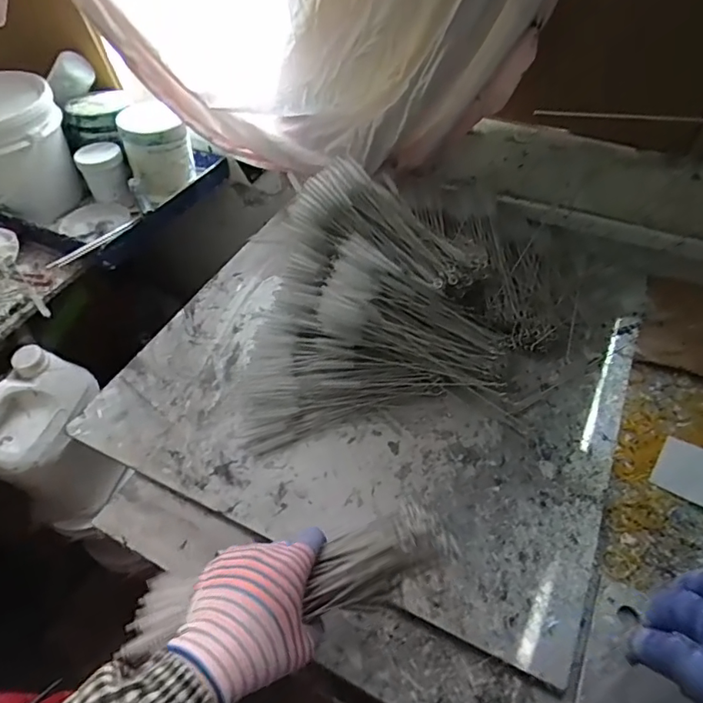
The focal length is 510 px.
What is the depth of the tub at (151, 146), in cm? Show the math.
Edge pixels: (134, 102), (167, 200)
Real size ≈ 18.3 cm
Size in pixels = √((167 − 134)² + (200 − 102)²) = 103 px
Depth = focal length × real size / size in pixels = 510 × 18.3 / 103 = 90.6 cm
